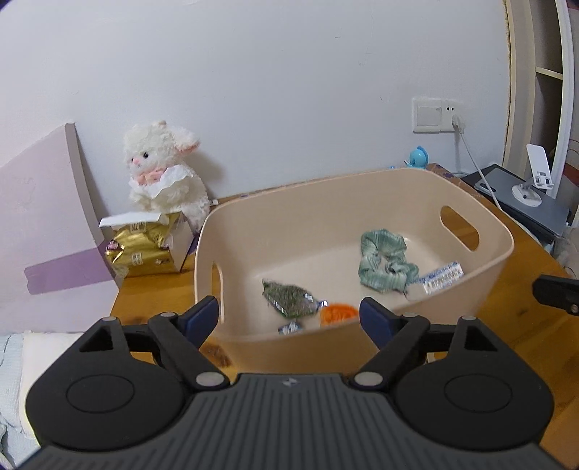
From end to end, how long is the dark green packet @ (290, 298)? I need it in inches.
Roughly 2.5 in at its longest.
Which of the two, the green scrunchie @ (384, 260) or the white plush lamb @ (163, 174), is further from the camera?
The white plush lamb, by depth.
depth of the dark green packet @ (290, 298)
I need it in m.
I'd say 0.293 m.
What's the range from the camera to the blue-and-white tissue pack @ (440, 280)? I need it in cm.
The blue-and-white tissue pack @ (440, 280) sits about 25.9 cm away.
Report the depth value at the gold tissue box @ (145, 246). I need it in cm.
Estimated at 38.3 cm.
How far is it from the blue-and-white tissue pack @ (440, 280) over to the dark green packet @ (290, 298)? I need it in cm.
It comes to 16.8 cm.
